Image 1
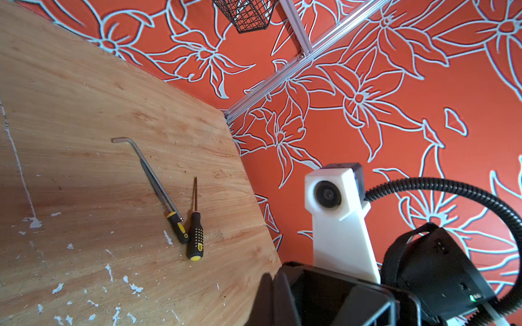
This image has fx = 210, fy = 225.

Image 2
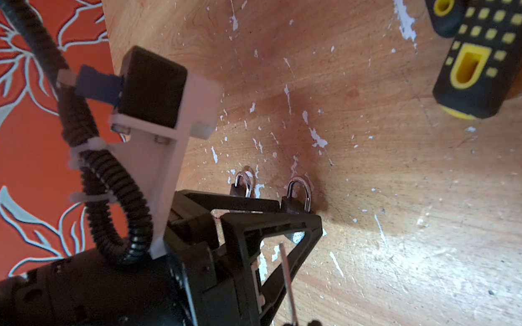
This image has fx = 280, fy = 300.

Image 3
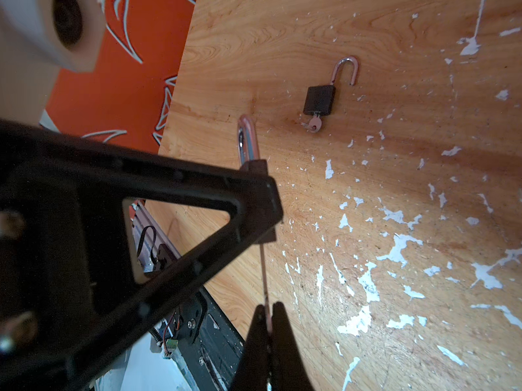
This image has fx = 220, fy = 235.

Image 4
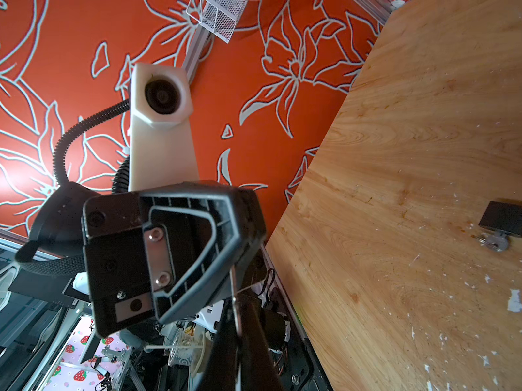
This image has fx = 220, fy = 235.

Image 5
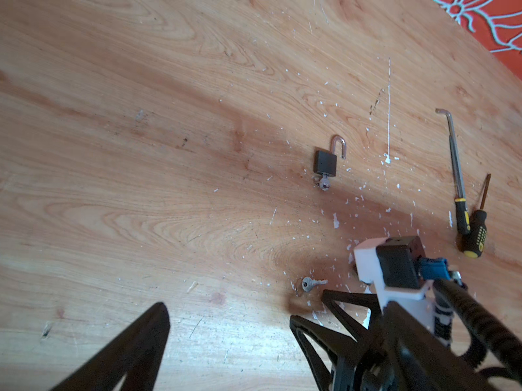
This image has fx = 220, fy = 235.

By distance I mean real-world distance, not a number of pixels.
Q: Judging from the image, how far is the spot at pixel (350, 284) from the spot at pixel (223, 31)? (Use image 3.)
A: 456 mm
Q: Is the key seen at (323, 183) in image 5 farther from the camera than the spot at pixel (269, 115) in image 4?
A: no
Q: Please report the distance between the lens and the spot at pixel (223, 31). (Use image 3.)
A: 416 mm
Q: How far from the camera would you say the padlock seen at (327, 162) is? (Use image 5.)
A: 291 mm
